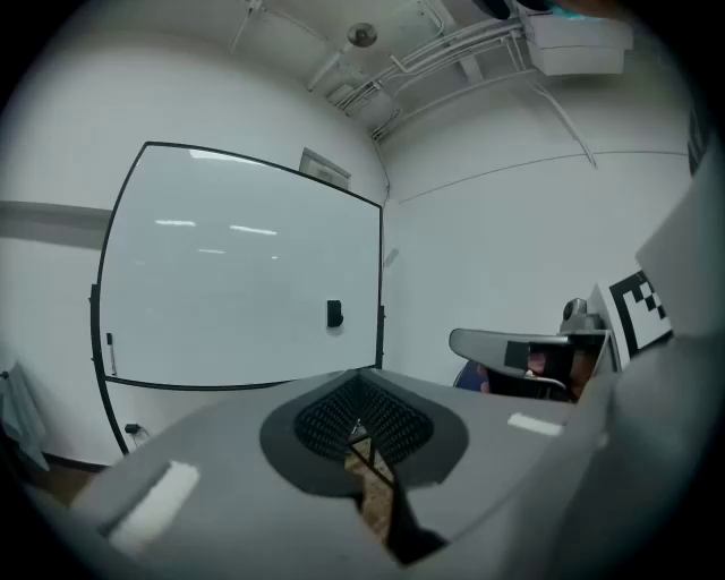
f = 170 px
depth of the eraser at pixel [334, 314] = 69.2 cm
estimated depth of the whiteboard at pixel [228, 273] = 49.3 cm
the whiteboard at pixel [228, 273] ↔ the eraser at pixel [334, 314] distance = 42.5 cm
